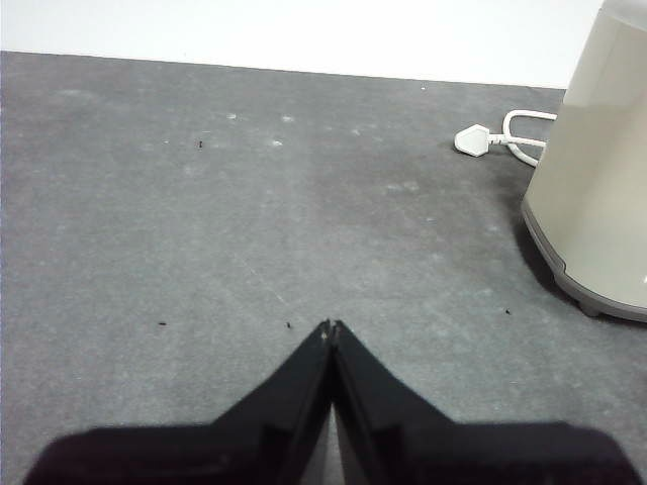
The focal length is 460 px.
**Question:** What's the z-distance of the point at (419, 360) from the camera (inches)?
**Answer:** Depth: 10.4 in.

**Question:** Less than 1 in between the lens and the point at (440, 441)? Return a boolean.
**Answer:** False

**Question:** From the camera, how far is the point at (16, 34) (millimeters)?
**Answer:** About 615 mm from the camera.

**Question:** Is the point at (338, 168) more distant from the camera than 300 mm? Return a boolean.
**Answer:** True

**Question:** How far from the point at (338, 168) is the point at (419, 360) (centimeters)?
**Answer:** Best guess: 23.5 cm.

